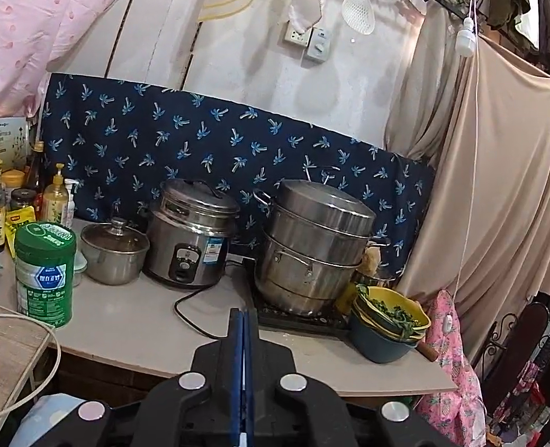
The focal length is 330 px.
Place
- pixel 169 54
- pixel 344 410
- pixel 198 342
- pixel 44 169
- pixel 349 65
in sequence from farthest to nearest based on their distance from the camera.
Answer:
pixel 349 65 > pixel 169 54 > pixel 44 169 > pixel 198 342 > pixel 344 410

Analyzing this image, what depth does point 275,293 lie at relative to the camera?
83.6 cm

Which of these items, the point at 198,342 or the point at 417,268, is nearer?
the point at 198,342

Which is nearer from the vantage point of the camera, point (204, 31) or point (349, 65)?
point (204, 31)

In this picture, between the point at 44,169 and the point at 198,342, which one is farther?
the point at 44,169

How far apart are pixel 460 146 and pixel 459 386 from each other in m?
0.839

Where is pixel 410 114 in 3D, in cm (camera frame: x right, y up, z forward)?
(53.7, 42.6, 115.0)

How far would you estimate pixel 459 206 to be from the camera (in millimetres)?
1085

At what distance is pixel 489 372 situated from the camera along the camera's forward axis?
45.53 inches

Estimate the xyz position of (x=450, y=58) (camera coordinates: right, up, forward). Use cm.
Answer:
(70.4, 64.3, 102.5)

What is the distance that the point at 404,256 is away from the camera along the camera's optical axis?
114.6cm

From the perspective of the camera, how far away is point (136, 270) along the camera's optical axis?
793 millimetres

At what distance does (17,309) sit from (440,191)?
1.314m

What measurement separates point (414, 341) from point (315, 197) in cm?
46.9

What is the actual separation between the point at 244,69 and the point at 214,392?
1150mm

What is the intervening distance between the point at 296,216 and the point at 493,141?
87.8 centimetres

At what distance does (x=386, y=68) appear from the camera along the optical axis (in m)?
1.170

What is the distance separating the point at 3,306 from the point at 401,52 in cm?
156.6

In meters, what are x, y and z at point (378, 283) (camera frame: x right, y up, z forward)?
(0.340, -0.193, 1.017)

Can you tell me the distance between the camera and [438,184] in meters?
1.093

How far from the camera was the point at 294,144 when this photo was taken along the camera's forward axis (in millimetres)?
1061

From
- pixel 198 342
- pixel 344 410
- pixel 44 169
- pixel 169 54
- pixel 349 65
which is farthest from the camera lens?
pixel 349 65

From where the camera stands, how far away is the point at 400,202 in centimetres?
113.0
